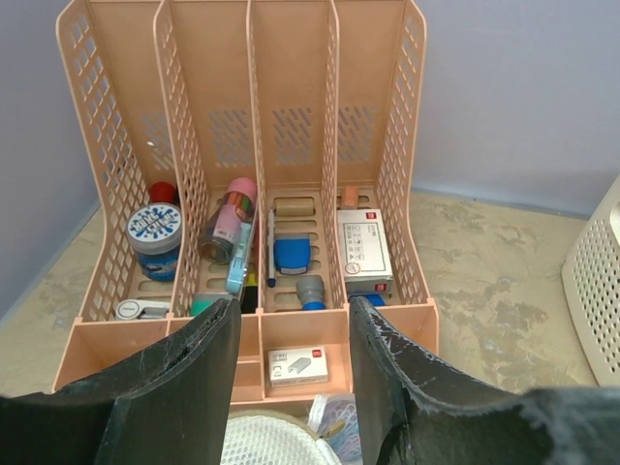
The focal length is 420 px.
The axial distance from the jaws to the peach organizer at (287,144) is 37.0 centimetres.
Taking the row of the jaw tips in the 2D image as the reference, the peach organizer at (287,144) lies above it.
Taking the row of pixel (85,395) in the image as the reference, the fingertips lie above it.
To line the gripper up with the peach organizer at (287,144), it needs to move 2.9 centimetres left.
